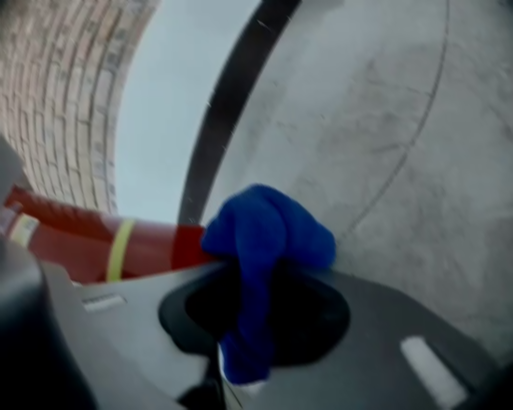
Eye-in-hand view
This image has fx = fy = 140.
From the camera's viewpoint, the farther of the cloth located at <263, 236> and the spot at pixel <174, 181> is the spot at pixel <174, 181>.
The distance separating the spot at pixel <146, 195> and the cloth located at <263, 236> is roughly 498 mm.
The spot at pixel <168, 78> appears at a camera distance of 225 mm.
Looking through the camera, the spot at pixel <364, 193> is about 87 mm away.
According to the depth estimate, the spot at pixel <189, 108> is 281 mm from the camera.
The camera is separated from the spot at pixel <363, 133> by 85 mm.
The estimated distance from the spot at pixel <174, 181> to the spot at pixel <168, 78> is 288 mm.
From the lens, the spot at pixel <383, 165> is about 75 mm away.
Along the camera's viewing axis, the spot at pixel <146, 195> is 411 mm out.
